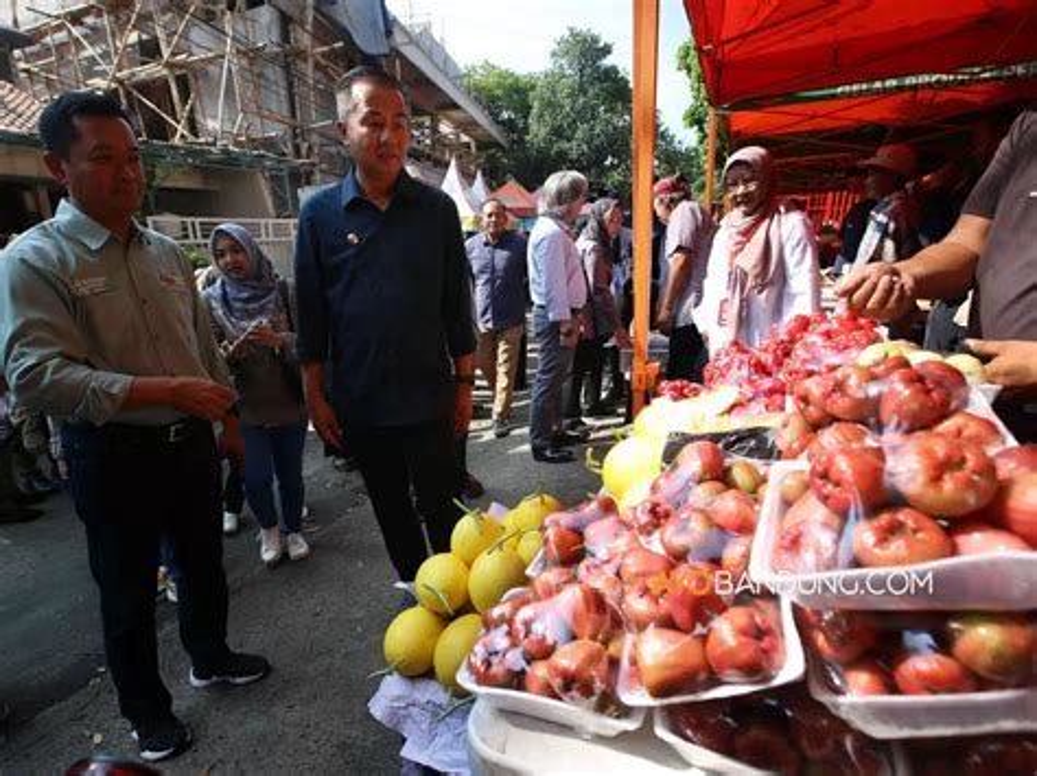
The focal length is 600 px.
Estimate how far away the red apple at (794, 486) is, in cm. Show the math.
Edge pixels: (791, 471), (791, 505)
True span ≈ 5.0 cm
Span in the image = 505 - 471 = 34 px
Distance = focal length · true span / span in the image = 600 · 5.0 / 34 = 88.2 cm
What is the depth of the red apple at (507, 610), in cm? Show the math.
Edge pixels: (485, 629), (528, 588)
True span ≈ 11.0 cm
Span in the image = √((528 - 485)² + (629 - 588)²) = 59 px
Distance = focal length · true span / span in the image = 600 · 11.0 / 59 = 111.9 cm
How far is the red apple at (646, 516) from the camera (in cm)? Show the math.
Edge pixels: (635, 530), (663, 502)
True span ≈ 7.4 cm
Span in the image = √((663 - 635)² + (530 - 502)²) = 40 px
Distance = focal length · true span / span in the image = 600 · 7.4 / 40 = 111.0 cm
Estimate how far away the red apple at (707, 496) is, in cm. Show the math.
Edge pixels: (690, 505), (718, 481)
True span ≈ 6.6 cm
Span in the image = √((718 - 690)² + (505 - 481)²) = 37 px
Distance = focal length · true span / span in the image = 600 · 6.6 / 37 = 107.0 cm
